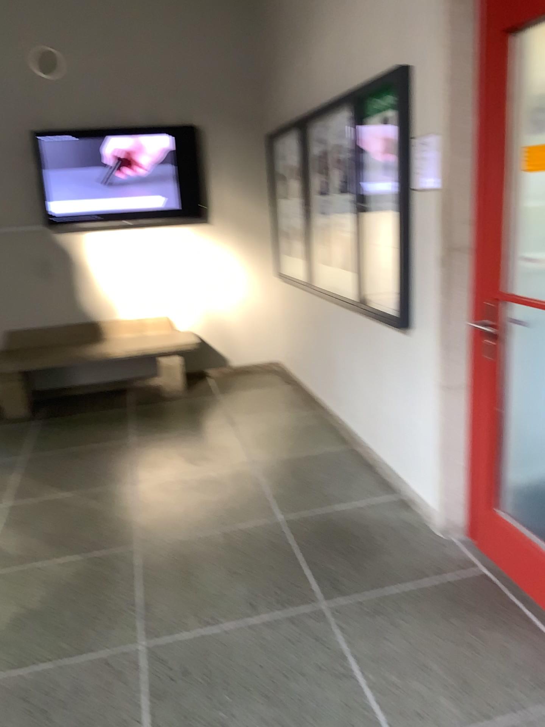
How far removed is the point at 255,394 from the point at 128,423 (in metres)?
1.03

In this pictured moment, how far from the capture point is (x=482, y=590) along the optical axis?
234cm

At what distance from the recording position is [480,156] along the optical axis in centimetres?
221

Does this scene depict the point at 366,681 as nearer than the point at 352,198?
Yes

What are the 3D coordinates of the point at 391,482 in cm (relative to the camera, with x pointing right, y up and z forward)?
(63, -65, 324)

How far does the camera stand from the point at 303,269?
4.41m

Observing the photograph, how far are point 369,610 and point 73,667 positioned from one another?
1.07 m

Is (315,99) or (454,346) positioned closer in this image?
(454,346)

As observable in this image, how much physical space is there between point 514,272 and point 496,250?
10cm

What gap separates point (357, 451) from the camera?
368cm

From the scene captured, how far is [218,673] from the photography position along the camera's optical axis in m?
2.02

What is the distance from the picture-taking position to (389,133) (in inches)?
110

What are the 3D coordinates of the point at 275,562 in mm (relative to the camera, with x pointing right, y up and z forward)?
(7, -863, 2605)

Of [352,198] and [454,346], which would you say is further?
[352,198]

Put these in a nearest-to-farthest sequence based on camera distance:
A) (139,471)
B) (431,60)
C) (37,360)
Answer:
(431,60)
(139,471)
(37,360)

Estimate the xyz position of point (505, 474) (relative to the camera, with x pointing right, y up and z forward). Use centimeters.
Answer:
(91, -44, 238)

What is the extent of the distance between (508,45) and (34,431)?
378 cm

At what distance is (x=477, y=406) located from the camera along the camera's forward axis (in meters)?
2.39

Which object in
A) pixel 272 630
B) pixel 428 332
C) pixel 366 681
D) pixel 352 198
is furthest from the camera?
pixel 352 198

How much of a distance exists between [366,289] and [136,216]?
2438mm

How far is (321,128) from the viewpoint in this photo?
3695 millimetres

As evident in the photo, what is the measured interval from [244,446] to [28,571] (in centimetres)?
156

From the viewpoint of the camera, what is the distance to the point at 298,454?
3709 millimetres
